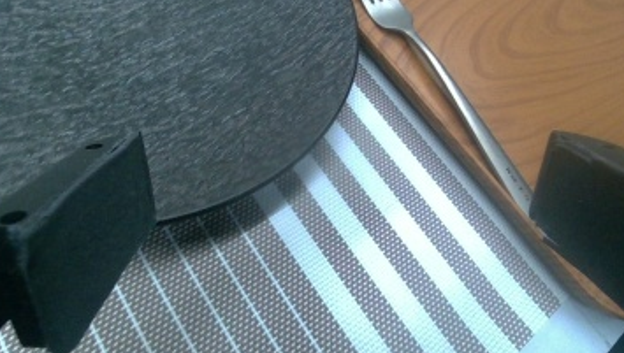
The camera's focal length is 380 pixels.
distance from camera to the round dark slate plate at pixel <146, 83>? -> approximately 6.8 inches
If you stretched a string from the round dark slate plate at pixel <146, 83> straight to the silver fork at pixel <445, 74>, how long would it be? -> approximately 5.9 inches
Determine whether the silver fork at pixel <445, 74> is located at a distance greater than 4.6 inches from the camera. -> yes
Where along the depth axis is the striped placemat at pixel <368, 292>, counting from the camera? -> approximately 6.3 inches
